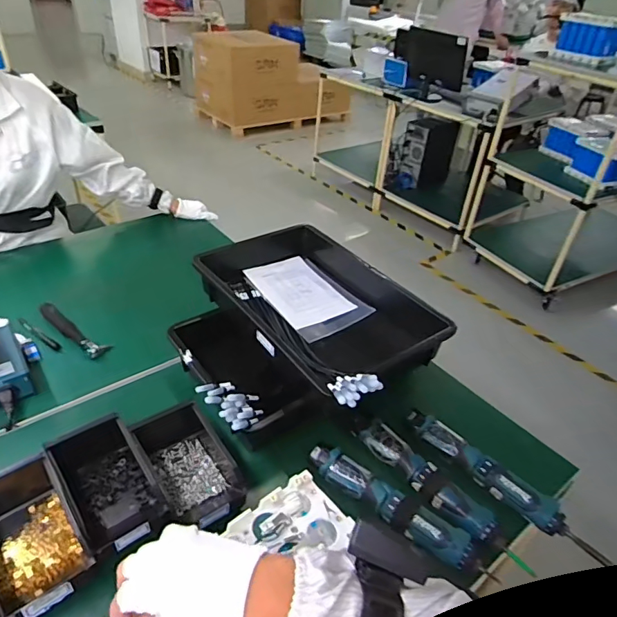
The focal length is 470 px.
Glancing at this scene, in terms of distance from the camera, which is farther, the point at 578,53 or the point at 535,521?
the point at 578,53

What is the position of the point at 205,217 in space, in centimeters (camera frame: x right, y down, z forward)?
(-29.4, -25.9, 133.4)

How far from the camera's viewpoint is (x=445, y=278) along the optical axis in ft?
8.805

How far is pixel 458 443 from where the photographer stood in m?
0.751

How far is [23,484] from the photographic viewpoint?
0.679 metres

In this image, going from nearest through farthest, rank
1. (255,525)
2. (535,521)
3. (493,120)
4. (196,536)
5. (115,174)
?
(196,536) → (255,525) → (535,521) → (115,174) → (493,120)

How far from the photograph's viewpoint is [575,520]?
1.855 metres

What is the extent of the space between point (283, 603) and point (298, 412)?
41.4cm

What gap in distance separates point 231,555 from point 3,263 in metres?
1.095

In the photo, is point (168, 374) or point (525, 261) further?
point (525, 261)

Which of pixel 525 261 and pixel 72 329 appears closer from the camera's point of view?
pixel 72 329

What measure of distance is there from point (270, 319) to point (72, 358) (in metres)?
0.380

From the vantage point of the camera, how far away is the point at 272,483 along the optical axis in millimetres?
734

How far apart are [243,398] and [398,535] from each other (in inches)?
11.50

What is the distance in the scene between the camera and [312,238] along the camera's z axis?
3.374 feet

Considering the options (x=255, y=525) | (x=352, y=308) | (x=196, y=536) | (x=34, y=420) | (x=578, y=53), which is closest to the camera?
(x=196, y=536)

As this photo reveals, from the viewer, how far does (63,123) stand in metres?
1.105

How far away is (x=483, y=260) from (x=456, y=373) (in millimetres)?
747

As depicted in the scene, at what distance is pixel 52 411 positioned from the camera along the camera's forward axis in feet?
2.491

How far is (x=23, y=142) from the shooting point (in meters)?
1.038

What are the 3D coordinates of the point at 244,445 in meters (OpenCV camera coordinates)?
(-0.104, 0.222, 0.760)

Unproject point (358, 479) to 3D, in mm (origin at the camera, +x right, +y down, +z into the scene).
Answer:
(74, 252, 692)

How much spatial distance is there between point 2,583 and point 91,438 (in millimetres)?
204
